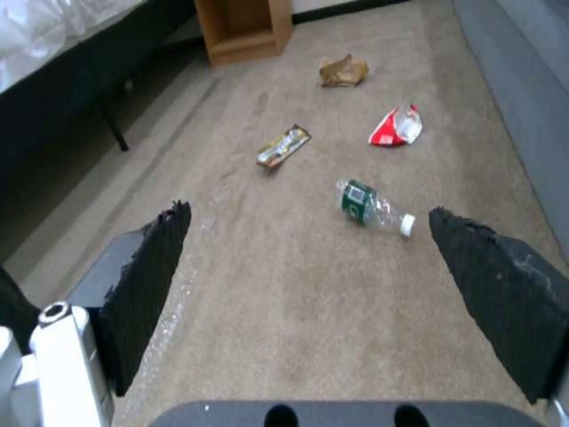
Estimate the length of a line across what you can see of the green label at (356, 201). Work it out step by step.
Actual size ≈ 4.8 cm
Edges: (343, 196), (365, 204)
Size in the image = √((365 - 343)² + (204 - 196)²) = 23 px
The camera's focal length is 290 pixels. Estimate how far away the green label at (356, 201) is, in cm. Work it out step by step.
Distance from the camera = focal length · actual size / size in the image = 290 · 4.8 / 23 = 60.5 cm
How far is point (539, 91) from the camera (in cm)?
56.9
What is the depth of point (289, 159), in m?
0.860
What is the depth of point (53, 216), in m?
0.958
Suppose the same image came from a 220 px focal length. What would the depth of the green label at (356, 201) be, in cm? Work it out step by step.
Distance from the camera = focal length · actual size / size in the image = 220 · 4.8 / 23 = 45.9 cm
